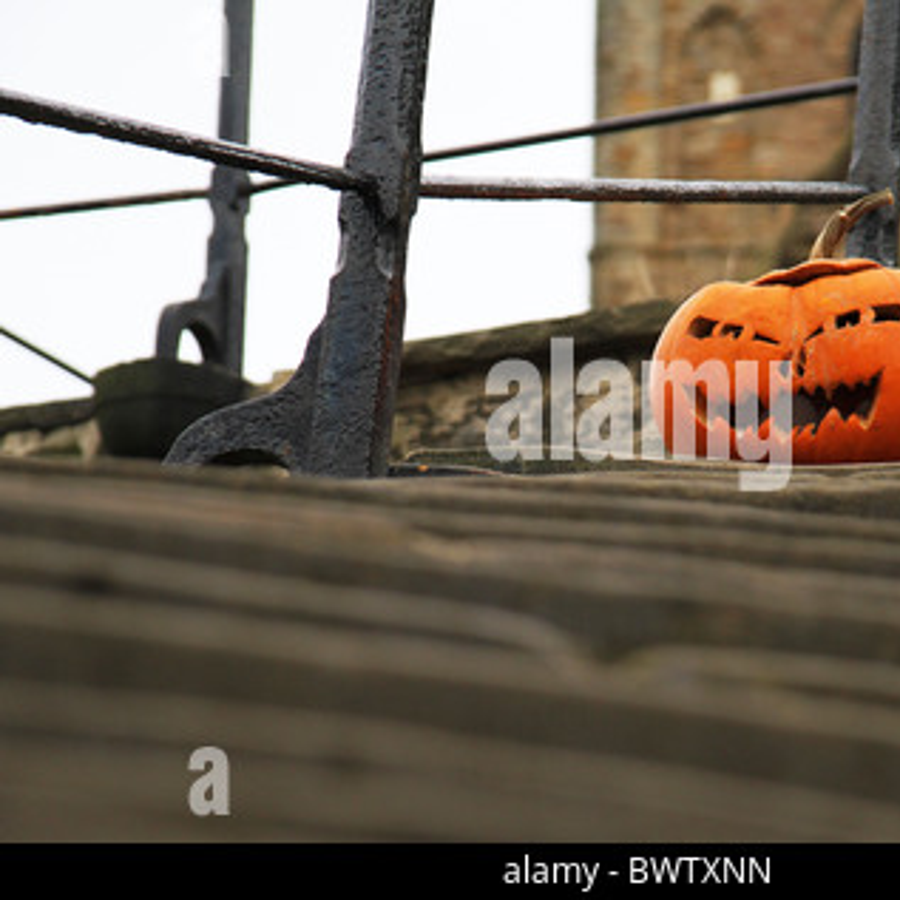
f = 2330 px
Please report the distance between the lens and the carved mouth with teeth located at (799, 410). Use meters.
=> 1.733 m
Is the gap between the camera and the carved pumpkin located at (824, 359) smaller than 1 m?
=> No
